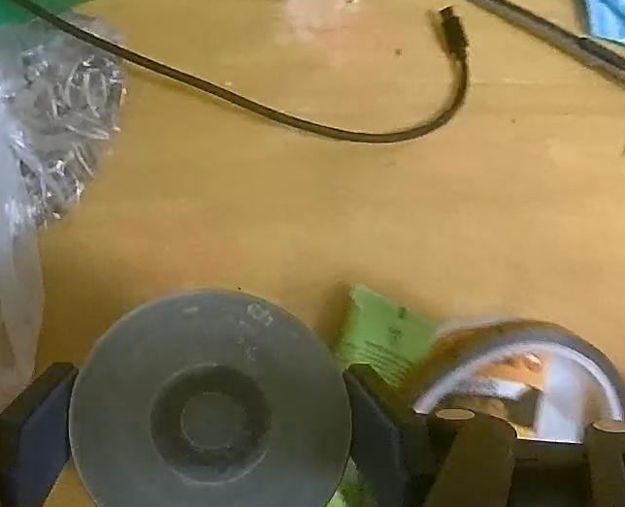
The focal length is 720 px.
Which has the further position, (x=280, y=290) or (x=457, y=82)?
(x=457, y=82)

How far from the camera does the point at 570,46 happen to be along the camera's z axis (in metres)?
0.348

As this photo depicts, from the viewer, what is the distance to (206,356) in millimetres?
133

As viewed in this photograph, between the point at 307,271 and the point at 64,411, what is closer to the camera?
the point at 64,411

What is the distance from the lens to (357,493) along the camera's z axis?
20.2cm

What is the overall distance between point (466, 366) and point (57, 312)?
138 millimetres

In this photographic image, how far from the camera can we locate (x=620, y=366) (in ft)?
0.885

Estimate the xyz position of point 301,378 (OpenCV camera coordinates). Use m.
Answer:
(-0.002, 0.023, 0.134)

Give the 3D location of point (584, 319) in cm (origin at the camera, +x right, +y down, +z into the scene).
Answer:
(11.1, 2.7, 27.7)

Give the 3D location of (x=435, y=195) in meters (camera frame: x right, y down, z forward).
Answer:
(0.051, -0.023, 0.292)

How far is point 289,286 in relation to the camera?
0.855 feet

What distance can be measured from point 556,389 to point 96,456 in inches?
5.17

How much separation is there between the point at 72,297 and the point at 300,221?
9.0 cm

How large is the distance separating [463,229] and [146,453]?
0.618 feet

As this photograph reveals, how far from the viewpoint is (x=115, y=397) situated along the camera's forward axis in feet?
0.423

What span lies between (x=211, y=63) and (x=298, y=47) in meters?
0.042

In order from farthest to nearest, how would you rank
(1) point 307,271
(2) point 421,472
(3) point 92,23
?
(3) point 92,23 > (1) point 307,271 > (2) point 421,472

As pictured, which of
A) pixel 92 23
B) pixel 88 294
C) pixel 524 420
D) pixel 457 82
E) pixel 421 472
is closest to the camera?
pixel 421 472

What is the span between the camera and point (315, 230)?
274 millimetres

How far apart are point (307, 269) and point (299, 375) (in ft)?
0.432

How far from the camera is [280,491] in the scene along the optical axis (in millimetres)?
131

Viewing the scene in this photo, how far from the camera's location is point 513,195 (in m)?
0.300

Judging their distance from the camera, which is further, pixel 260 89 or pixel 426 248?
pixel 260 89
